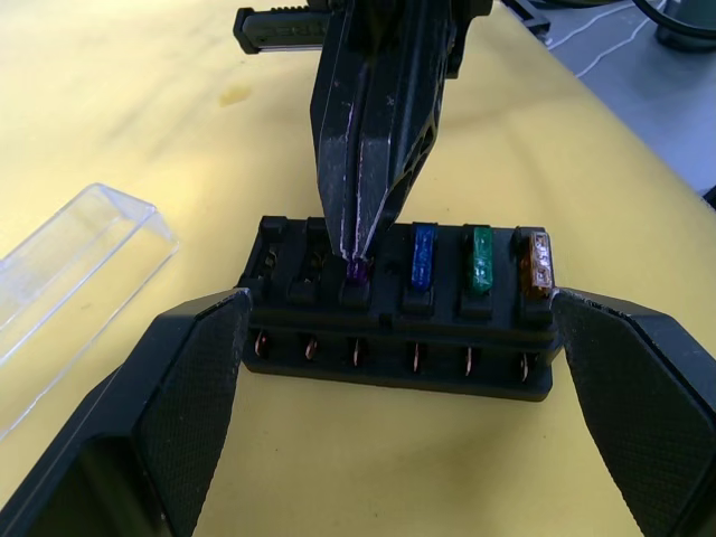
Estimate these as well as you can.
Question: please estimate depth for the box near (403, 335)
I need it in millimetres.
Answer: 126 millimetres

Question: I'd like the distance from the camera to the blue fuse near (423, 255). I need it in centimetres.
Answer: 12.8 centimetres

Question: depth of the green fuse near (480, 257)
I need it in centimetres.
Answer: 12.5 centimetres

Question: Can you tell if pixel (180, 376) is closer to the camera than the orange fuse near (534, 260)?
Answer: Yep

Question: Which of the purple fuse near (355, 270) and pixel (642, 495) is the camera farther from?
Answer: The purple fuse near (355, 270)

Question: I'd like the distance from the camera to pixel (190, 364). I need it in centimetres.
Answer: 7.0 centimetres

